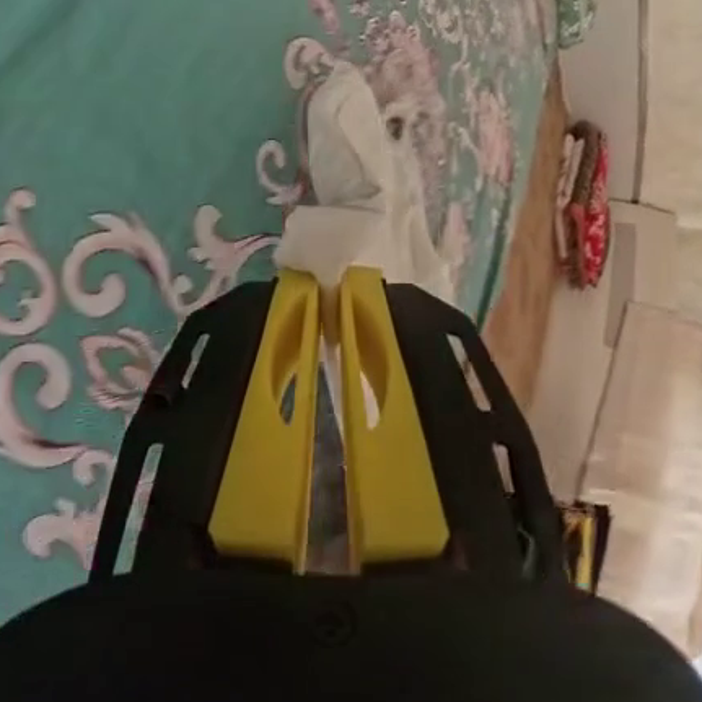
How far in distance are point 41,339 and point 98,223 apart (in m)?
0.051

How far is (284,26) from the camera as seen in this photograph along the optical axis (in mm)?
219

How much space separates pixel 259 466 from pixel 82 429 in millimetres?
140

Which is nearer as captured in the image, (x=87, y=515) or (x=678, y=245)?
(x=87, y=515)

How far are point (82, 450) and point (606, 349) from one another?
1773mm

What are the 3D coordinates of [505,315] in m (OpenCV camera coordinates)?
(0.331, -0.070, 0.948)

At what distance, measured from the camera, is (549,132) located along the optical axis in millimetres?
1205

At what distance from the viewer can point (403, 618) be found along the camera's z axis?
0.054 m

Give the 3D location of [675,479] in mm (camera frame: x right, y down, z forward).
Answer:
(1103, 484, 1342)

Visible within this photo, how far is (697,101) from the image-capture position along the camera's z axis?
46.56 inches

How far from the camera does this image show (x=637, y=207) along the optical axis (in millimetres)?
1762

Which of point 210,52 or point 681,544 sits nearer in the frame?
point 210,52

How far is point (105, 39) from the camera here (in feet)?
0.450

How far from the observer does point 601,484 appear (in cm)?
142.3

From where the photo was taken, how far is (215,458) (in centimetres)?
7.6

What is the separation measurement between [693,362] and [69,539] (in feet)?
6.250

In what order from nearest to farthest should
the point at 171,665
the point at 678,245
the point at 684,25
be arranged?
the point at 171,665, the point at 684,25, the point at 678,245

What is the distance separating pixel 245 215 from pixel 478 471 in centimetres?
19.8

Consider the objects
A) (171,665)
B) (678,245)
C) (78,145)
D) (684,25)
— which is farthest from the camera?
(678,245)

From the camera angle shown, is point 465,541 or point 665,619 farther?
point 665,619

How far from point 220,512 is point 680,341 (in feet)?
6.294

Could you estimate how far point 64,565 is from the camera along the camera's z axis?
17.1 cm

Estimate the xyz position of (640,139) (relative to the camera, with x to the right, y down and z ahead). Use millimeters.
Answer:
(1149, -777, 1454)
